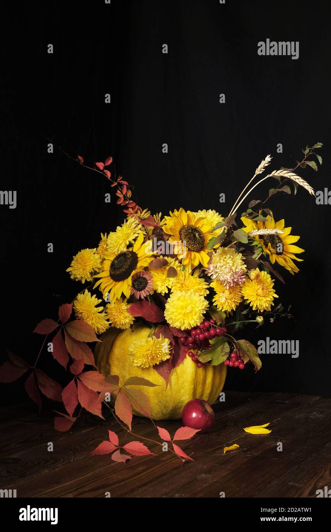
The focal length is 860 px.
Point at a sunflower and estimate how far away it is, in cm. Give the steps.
Position in the image: (122, 269)
Edges: (102, 293), (143, 233)
Span in pixels = sqrt((143 - 102)^2 + (293 - 233)^2) = 73 px
Physical span ≈ 14.7 cm
Depth = focal length * physical span / span in pixels = 860 * 14.7 / 73 = 173.2 cm
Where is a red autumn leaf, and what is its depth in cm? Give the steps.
Position in the image: (60, 350)
Edges: (56, 333), (65, 368)
Span in pixels = sqrt((65 - 56)^2 + (368 - 333)^2) = 36 px
Physical span ≈ 7.2 cm
Depth = focal length * physical span / span in pixels = 860 * 7.2 / 36 = 172.0 cm
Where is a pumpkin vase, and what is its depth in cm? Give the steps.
Position in the image: (158, 394)
Edges: (95, 347), (216, 399)
Span in pixels = sqrt((216 - 95)^2 + (399 - 347)^2) = 132 px
Physical span ≈ 26.6 cm
Depth = focal length * physical span / span in pixels = 860 * 26.6 / 132 = 173.3 cm
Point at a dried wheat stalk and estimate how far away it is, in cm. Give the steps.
Position in the image: (293, 178)
Edges: (273, 170), (314, 190)
Span in pixels = sqrt((314 - 273)^2 + (190 - 170)^2) = 46 px
Physical span ≈ 9.0 cm
Depth = focal length * physical span / span in pixels = 860 * 9.0 / 46 = 168.3 cm
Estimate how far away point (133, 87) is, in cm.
225.0
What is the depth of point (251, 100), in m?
2.120
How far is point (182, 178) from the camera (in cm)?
220.5
